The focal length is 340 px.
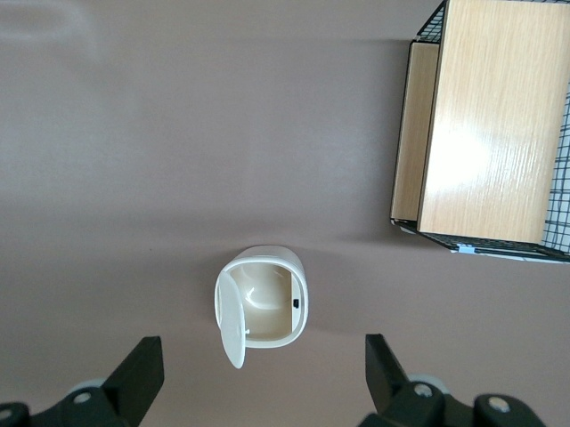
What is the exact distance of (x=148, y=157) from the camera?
0.609 meters

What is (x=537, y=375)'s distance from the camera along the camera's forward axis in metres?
0.614

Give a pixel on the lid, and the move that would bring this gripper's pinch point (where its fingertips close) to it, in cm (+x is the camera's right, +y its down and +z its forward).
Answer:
[230,318], offset (-7.0, 8.9, 31.0)

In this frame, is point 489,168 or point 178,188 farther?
point 178,188

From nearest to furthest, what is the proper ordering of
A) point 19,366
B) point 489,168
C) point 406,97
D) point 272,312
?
point 489,168 < point 406,97 < point 272,312 < point 19,366

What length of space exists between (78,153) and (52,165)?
2.19 inches

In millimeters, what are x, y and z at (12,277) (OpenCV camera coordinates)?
(-522, 120, 641)

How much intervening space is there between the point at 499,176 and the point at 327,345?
400 millimetres

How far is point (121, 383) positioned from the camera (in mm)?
105

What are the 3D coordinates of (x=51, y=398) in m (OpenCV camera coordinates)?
(-0.462, 0.359, 0.661)

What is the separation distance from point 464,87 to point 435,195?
0.136 meters

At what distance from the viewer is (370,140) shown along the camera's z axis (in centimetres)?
58.9

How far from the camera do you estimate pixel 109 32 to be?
0.591m

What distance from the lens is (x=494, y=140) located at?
42.5 centimetres

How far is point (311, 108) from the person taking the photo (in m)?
0.588

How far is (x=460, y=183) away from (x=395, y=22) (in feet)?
1.034

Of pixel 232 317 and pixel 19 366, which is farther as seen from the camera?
pixel 19 366

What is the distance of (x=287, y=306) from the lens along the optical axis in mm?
611
